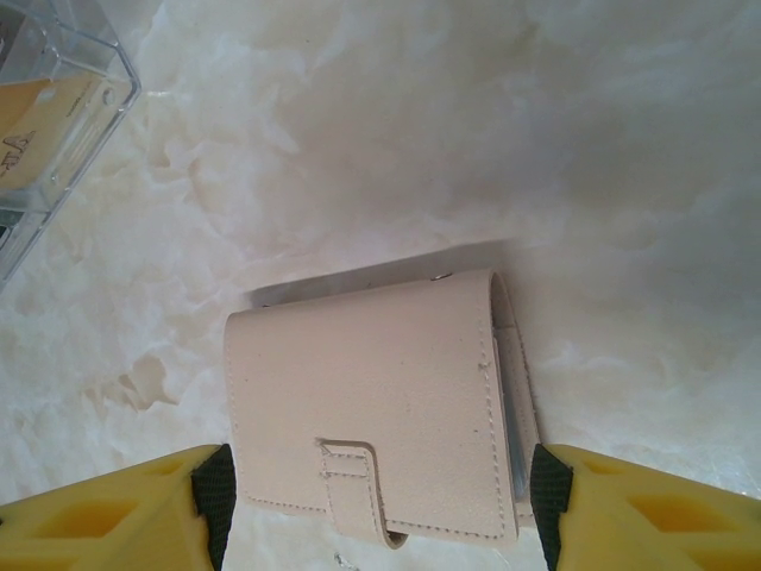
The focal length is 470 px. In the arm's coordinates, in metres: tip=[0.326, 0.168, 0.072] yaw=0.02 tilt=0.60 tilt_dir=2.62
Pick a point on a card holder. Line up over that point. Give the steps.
Card holder: at (369, 405)
Spot straight below the gripper: (456, 401)
Offset right in the image ≈ -0.027 m
Offset up in the image ≈ -0.006 m
Image right, in the arm's axes = (cos(yaw), sin(yaw)) = (cos(0.02), sin(0.02)) = (1.000, 0.020)
Image up, in the arm's axes = (-sin(yaw), cos(yaw)) = (-0.020, 1.000)
Move = offset right × image right + offset up × image up = -0.027 × (1.000, 0.020) + (-0.006) × (-0.020, 1.000) = (-0.027, -0.007) m
Target = tip + move = (0.326, 0.168) + (-0.027, -0.007) = (0.299, 0.161) m
Distance to move = √((-0.027)² + (-0.007)²) = 0.028 m
Lined up before the move (within 0.02 m)? 0.028 ≥ 0.02, so no
